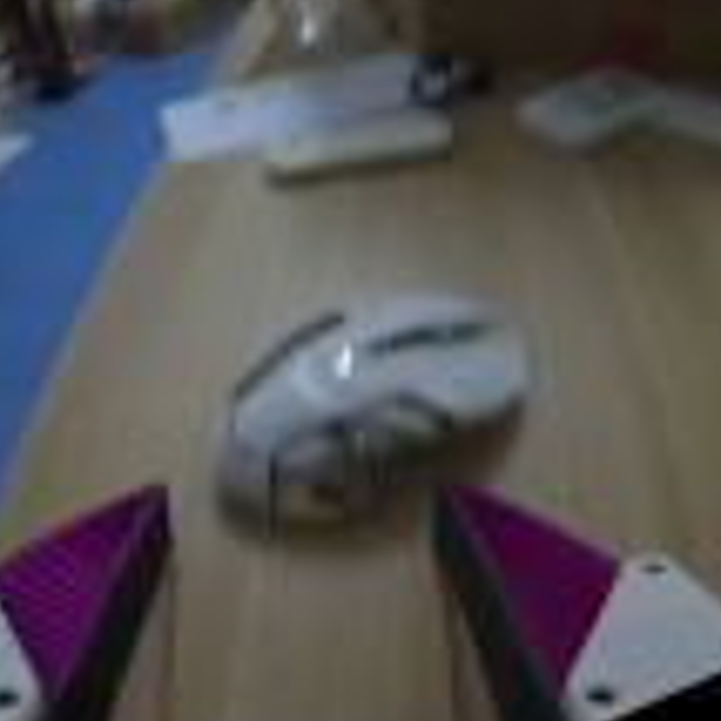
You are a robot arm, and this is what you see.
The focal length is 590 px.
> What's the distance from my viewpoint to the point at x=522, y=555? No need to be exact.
122 mm.
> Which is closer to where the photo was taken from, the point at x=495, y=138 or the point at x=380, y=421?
The point at x=380, y=421.
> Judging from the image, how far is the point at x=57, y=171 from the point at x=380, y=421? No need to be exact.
1887 mm.
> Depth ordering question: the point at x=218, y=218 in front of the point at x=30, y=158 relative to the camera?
Yes.
